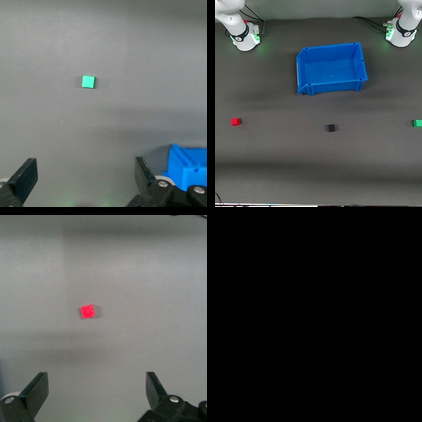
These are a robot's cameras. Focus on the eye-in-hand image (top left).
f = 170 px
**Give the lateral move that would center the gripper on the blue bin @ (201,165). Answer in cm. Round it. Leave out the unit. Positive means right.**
31

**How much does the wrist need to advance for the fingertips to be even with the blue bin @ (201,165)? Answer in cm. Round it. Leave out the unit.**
30

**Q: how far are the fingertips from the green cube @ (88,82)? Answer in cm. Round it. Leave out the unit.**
39

